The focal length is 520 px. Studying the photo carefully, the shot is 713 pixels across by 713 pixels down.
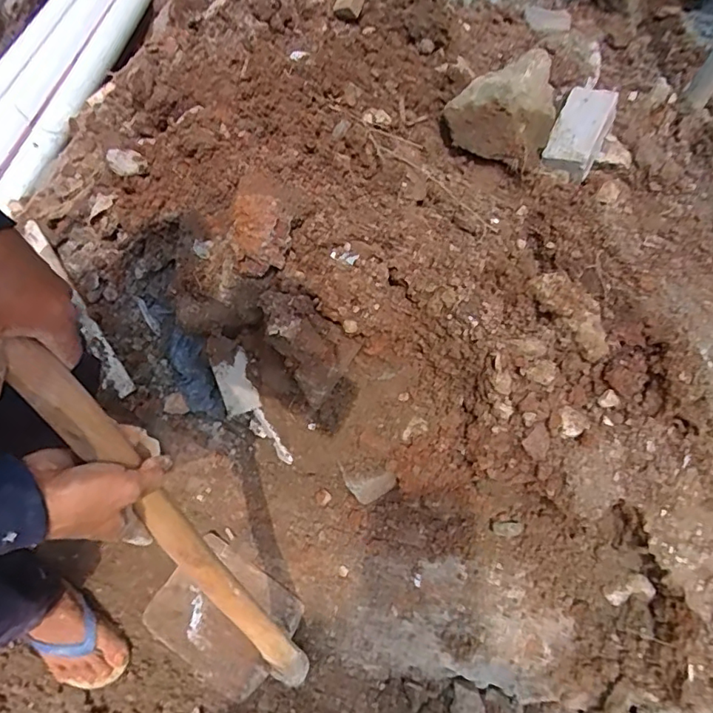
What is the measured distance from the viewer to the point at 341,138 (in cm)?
92.7

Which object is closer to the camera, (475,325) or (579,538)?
(475,325)

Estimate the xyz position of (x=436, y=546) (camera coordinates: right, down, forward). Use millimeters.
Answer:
(142, 336, 924)

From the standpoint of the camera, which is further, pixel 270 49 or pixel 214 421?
pixel 270 49

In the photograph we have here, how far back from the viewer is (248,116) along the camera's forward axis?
953 mm

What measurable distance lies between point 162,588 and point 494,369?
646mm

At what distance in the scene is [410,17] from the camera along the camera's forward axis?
1233 millimetres

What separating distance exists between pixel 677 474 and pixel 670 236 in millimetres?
554

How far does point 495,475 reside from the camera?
0.803 meters

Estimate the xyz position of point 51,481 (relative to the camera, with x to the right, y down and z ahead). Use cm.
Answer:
(-22.8, 9.4, 39.1)

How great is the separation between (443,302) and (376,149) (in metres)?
0.326

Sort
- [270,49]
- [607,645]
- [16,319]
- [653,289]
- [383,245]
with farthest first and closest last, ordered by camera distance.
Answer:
[270,49] → [653,289] → [607,645] → [383,245] → [16,319]

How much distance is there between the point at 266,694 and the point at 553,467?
581mm

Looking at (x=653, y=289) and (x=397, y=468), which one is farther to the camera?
(x=653, y=289)

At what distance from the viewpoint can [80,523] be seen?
1.301 feet

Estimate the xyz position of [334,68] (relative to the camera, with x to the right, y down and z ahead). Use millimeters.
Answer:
(-42, -555, 1007)

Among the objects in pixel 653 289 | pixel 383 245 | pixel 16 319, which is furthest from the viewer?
pixel 653 289

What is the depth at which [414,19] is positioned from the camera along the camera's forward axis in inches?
48.10

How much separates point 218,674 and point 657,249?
1.130 meters

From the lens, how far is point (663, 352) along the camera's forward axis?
32.52 inches

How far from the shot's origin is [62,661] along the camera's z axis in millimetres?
835

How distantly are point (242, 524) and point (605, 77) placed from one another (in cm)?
144.1

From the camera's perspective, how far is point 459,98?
104.2 cm
